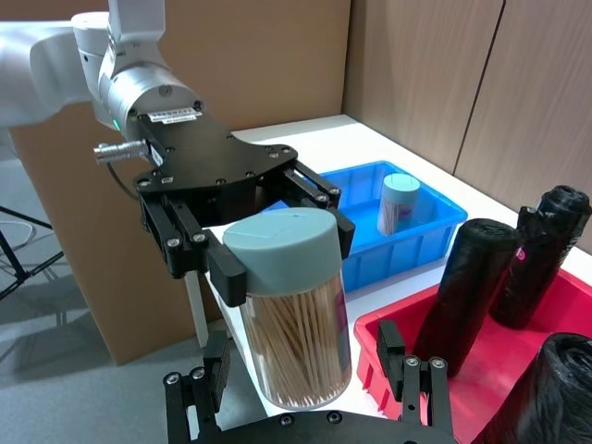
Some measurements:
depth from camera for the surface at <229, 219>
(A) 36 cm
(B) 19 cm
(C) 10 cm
B
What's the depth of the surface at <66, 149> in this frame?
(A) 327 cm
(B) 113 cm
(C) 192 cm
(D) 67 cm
D
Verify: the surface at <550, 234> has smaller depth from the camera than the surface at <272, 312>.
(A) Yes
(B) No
B
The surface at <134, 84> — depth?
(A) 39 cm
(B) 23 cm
B
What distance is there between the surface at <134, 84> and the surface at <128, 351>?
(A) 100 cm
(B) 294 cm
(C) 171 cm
A
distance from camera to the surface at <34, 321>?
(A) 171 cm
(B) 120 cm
B
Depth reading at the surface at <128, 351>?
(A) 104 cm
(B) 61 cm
A
